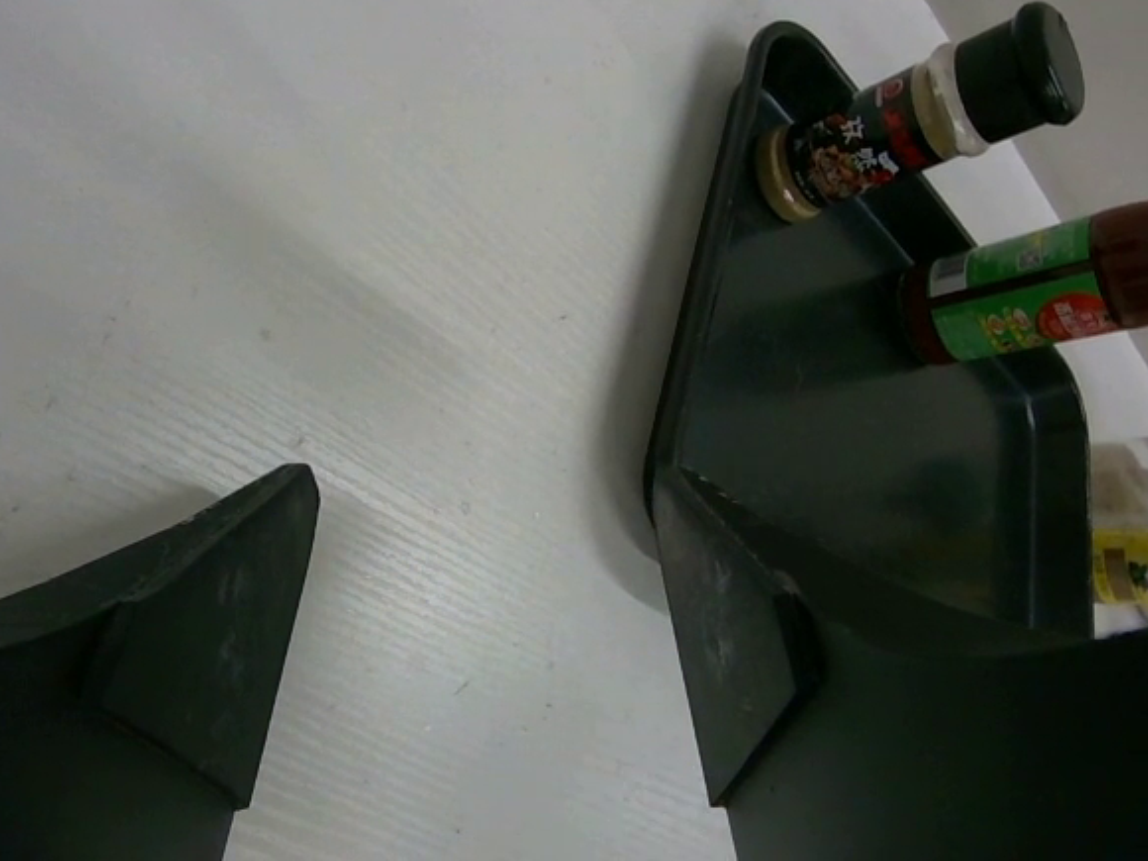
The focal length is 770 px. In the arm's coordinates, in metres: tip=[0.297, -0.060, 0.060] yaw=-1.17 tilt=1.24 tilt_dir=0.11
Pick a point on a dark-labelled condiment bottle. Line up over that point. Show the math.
Dark-labelled condiment bottle: pixel (992, 88)
Spot straight below the gripper: (359, 505)
Offset right in the image ≈ 0.171 m
Offset up in the image ≈ 0.138 m
Image right, in the arm's axes = (cos(yaw), sin(yaw)) = (cos(-1.17), sin(-1.17)) = (0.390, -0.921)
Image up, in the arm's axes = (-sin(yaw), cos(yaw)) = (0.921, 0.390)
Move = offset right × image right + offset up × image up = 0.171 × (0.390, -0.921) + 0.138 × (0.921, 0.390) = (0.194, -0.104) m
New position = tip + move = (0.297, -0.060) + (0.194, -0.104) = (0.491, -0.164) m
Distance to move = √(0.194² + (-0.104)²) = 0.220 m
Lined up already (within 0.02 m)? 0.220 ≥ 0.02, so no
